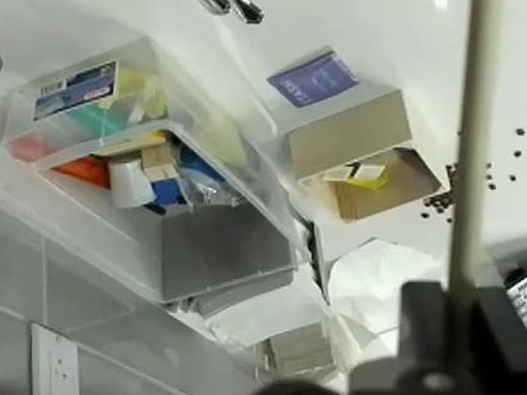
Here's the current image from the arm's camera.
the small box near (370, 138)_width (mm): 145
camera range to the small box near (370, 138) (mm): 912
